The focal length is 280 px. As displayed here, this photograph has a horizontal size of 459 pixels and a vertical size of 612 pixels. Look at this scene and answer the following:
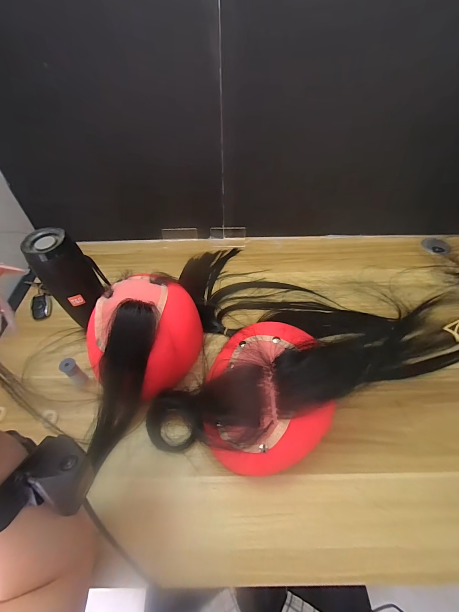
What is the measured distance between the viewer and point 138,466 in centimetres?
34.5

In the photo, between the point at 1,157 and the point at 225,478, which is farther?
the point at 1,157

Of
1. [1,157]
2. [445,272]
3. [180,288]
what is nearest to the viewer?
[180,288]

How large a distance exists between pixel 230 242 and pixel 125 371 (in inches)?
16.10

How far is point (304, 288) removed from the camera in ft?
1.867

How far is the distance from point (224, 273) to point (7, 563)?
1.649 feet

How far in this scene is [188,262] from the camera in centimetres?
61.1

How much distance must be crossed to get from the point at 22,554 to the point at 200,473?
184 millimetres

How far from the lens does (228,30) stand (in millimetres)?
496

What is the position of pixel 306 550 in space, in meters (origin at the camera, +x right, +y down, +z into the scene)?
(0.087, 0.276, 0.304)

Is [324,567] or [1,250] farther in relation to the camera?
[1,250]

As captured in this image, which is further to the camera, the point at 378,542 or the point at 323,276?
the point at 323,276

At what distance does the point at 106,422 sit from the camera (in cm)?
35.7

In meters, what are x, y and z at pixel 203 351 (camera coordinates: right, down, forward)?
(-0.045, 0.077, 0.462)

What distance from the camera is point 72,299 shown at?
16.41 inches

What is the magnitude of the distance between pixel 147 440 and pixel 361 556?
0.939 feet

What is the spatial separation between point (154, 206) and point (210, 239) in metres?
0.144

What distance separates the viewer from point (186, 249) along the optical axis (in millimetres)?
644

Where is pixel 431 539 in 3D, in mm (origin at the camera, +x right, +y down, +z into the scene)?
(236, 275, 322)

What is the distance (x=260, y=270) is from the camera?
1.991 feet

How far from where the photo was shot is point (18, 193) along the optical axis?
555 millimetres

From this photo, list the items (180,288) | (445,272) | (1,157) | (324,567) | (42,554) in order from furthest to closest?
1. (445,272)
2. (1,157)
3. (180,288)
4. (324,567)
5. (42,554)

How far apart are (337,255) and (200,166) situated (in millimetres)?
355
